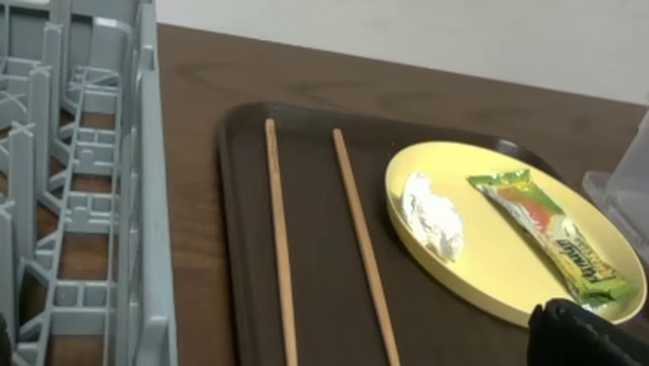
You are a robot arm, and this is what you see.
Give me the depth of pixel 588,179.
The depth of pixel 588,179 is 54.3 cm.
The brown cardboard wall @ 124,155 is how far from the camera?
I don't see the brown cardboard wall anywhere in the frame.
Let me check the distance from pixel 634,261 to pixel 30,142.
Pixel 634,261 and pixel 30,142 are 40.2 cm apart.
